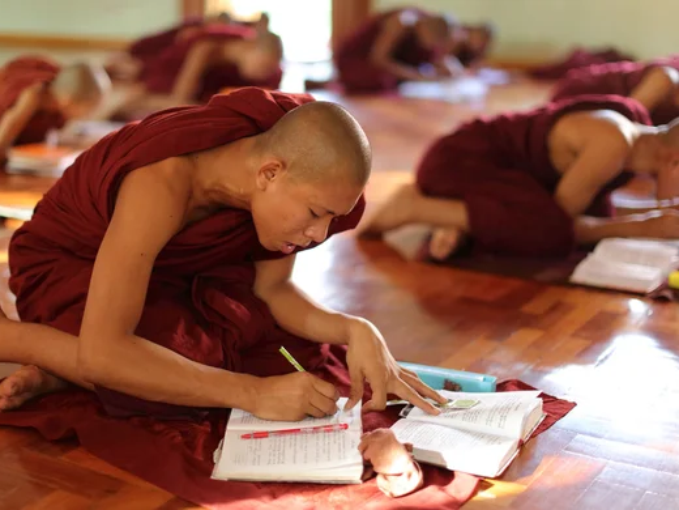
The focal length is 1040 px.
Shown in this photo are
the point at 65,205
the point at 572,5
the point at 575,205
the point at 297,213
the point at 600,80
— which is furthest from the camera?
the point at 572,5

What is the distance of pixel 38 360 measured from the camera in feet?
6.19

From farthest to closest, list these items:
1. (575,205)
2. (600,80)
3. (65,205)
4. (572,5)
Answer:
(572,5), (600,80), (575,205), (65,205)

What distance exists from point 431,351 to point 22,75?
2.54 meters

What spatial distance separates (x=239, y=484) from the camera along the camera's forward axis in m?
1.60

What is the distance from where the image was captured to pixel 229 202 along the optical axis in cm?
183

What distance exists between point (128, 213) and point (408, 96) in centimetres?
535

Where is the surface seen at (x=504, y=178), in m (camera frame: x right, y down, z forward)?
(0.49, -0.23, 3.12)

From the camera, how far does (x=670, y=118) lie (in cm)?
393

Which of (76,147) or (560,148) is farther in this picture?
(76,147)

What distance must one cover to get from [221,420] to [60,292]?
1.29ft

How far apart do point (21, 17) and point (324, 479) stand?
8257 millimetres

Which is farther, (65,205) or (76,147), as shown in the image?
(76,147)

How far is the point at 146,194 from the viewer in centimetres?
170

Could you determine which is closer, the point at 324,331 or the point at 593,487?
the point at 593,487

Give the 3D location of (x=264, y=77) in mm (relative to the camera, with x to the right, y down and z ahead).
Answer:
(-386, -910, 5364)

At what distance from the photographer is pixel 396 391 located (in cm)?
178

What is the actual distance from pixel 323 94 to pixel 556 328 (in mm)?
4499

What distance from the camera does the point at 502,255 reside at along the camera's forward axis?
3171mm

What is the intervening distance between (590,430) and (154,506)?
795 mm

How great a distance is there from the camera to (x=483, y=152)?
3205mm

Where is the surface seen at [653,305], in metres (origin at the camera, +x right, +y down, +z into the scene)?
(0.80, 0.13, 2.69)

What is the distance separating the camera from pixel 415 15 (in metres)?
7.53
